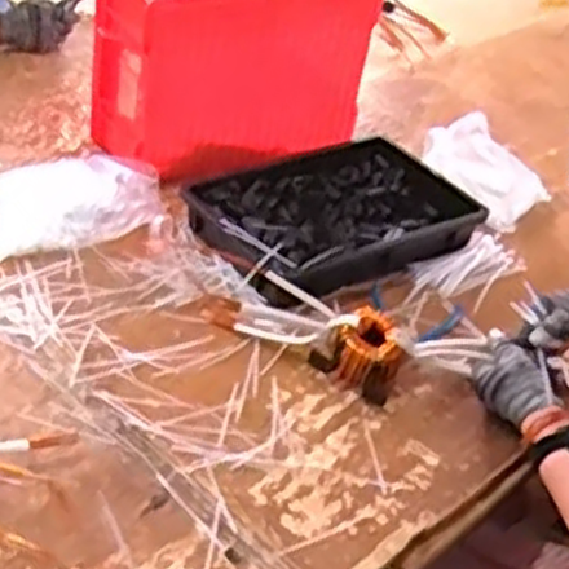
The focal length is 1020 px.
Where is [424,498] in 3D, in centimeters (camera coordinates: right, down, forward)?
(14.5, 22.2, 105.3)

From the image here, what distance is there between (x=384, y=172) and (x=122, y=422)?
0.621 meters

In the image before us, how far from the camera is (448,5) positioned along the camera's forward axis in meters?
2.212

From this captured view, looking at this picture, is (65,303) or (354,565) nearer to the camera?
(354,565)

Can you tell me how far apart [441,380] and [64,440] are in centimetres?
44.9

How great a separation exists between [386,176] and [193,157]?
288mm

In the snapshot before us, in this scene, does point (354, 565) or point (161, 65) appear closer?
point (354, 565)

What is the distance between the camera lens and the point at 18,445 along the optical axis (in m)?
0.996

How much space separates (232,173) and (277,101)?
13.6cm

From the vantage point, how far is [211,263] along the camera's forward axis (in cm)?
129.4

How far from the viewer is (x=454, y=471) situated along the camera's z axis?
42.87 inches

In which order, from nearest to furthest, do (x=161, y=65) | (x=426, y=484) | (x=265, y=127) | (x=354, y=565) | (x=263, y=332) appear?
(x=354, y=565) < (x=426, y=484) < (x=263, y=332) < (x=161, y=65) < (x=265, y=127)

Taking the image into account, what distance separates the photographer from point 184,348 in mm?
1184

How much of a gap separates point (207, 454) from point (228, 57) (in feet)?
1.941

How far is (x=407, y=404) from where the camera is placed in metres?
1.167

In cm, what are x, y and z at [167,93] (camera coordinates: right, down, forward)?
(-15.9, -25.9, 137.9)

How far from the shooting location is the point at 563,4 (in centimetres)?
235.1

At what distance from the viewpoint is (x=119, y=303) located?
1247 millimetres

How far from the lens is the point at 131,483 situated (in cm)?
100.5

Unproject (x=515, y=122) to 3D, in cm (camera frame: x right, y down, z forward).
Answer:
(40.5, -28.5, 178.4)

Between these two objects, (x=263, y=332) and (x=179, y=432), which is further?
(x=263, y=332)

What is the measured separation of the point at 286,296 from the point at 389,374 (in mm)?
187

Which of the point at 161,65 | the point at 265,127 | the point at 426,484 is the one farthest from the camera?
the point at 265,127
